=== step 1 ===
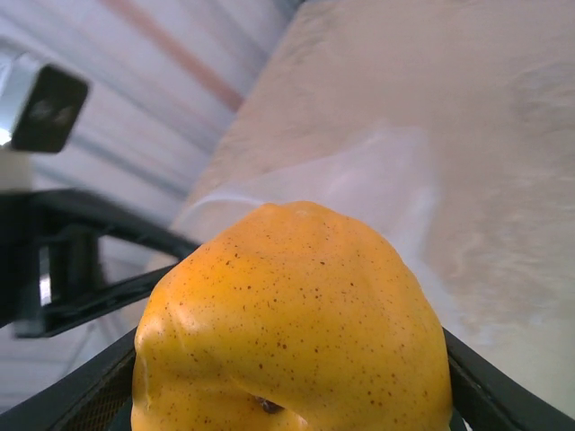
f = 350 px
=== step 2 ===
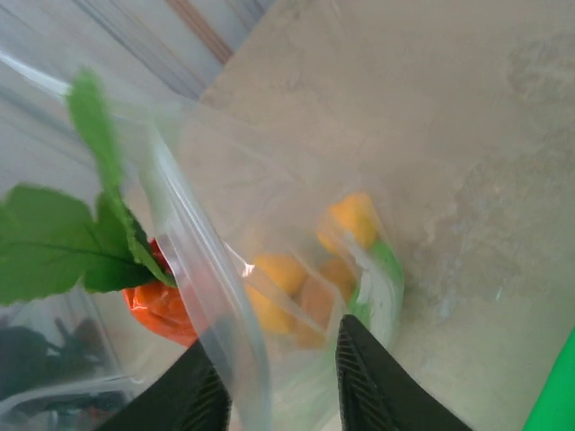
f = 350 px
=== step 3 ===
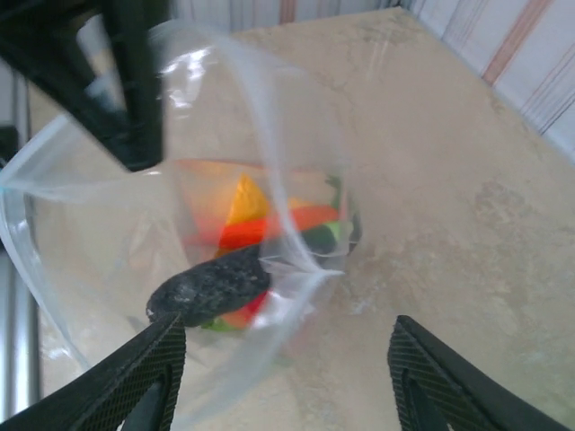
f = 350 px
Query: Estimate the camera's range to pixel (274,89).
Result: Around 56.0 centimetres.
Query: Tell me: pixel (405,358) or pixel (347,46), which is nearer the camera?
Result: Pixel (405,358) is closer to the camera.
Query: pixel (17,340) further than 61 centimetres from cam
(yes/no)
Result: no
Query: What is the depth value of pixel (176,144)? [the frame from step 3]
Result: 48.3 centimetres, roughly.
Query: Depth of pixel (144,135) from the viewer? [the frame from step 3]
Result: The depth is 13.0 centimetres.
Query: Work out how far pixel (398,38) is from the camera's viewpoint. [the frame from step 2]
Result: 44.5 centimetres from the camera.
